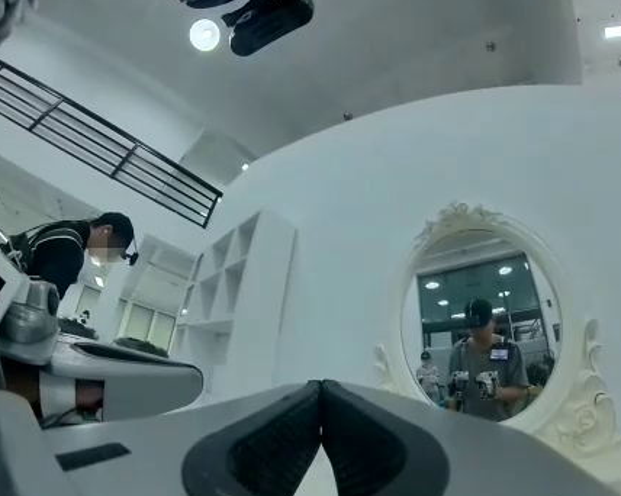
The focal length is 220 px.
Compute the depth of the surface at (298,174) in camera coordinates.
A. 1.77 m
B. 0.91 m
A
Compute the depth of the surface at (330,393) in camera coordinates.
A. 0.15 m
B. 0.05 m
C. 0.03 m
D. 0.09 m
D
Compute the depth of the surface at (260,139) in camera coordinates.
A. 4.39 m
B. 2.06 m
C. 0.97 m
A
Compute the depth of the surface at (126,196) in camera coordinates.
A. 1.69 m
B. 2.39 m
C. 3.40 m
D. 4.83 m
B
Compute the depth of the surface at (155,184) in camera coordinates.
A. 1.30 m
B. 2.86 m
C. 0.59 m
B
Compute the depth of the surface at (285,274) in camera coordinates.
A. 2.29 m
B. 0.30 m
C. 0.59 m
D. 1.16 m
D
